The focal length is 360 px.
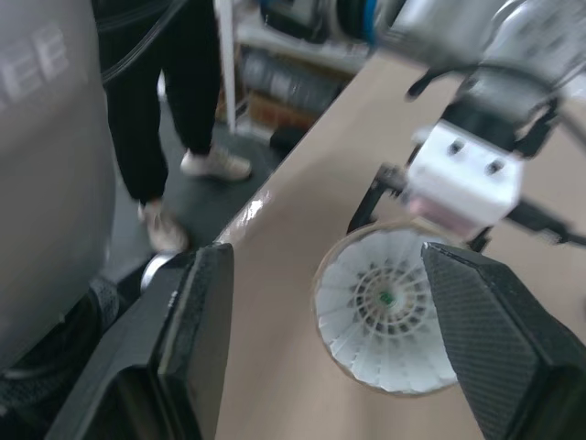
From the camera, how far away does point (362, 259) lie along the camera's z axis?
0.494 ft

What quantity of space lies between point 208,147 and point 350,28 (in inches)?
43.93

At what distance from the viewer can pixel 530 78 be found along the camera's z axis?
0.592 feet

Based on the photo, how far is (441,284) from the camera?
3.64 inches

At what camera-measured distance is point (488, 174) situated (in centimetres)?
16.1

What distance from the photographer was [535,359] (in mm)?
58

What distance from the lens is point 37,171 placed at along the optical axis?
0.168m

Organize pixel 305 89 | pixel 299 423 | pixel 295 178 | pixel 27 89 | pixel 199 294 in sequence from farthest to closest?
1. pixel 305 89
2. pixel 295 178
3. pixel 299 423
4. pixel 27 89
5. pixel 199 294

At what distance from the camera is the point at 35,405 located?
0.303 meters

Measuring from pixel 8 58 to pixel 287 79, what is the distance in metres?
1.275

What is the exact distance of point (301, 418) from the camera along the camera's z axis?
0.212 metres

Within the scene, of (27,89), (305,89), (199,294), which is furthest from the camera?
(305,89)

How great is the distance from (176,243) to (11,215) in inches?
41.76

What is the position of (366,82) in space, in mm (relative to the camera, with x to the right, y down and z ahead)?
(97, -185, 477)

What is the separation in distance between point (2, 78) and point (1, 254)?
0.086m

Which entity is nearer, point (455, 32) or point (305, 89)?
point (455, 32)

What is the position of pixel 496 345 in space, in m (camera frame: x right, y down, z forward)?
(0.038, 0.023, 0.067)

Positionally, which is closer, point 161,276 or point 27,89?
point 161,276

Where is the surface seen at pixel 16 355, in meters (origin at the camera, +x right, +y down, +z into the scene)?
(-0.187, 0.090, 0.238)

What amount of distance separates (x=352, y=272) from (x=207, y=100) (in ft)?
3.486

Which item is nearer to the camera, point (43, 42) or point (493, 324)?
point (493, 324)

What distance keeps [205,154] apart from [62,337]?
108.0 cm

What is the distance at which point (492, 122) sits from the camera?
0.651 ft
